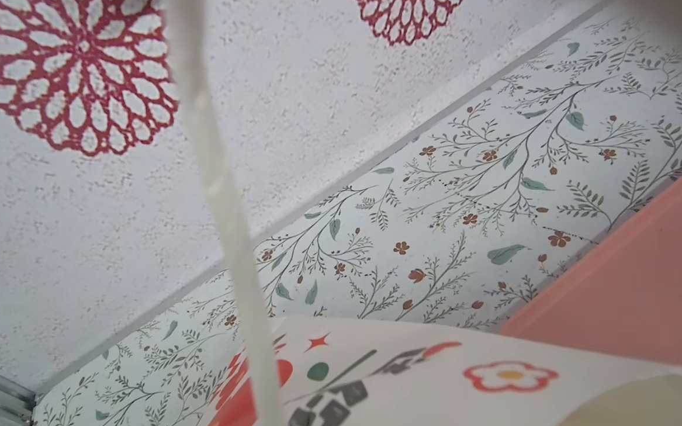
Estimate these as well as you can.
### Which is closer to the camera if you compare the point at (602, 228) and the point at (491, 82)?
The point at (602, 228)

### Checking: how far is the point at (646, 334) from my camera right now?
About 291mm

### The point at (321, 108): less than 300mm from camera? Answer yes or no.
No

